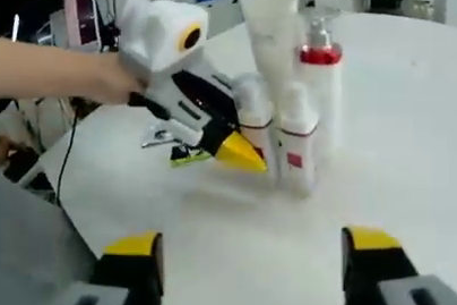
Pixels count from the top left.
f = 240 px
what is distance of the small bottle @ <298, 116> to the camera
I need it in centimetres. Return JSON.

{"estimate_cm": 18.1}

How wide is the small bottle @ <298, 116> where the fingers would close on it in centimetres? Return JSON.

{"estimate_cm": 3.1}

